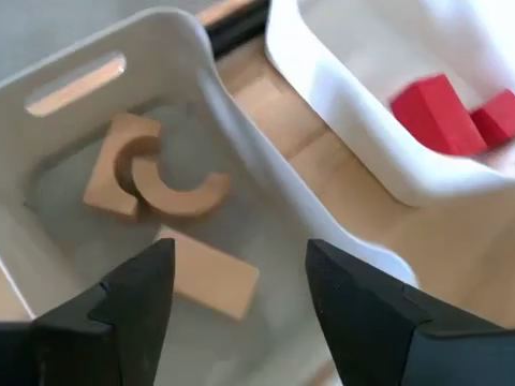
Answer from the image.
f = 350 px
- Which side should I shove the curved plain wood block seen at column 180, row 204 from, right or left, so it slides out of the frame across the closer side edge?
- right
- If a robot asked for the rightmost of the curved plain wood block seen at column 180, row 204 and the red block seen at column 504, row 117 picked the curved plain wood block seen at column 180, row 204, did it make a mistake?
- yes
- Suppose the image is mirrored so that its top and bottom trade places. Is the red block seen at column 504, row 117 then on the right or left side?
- right
